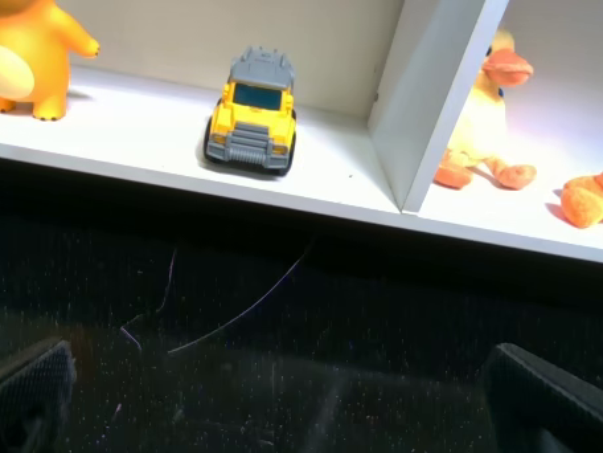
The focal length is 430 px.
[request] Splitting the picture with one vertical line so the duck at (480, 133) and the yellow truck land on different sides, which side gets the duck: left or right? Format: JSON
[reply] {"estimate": "right"}
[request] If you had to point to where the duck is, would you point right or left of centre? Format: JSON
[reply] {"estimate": "right"}
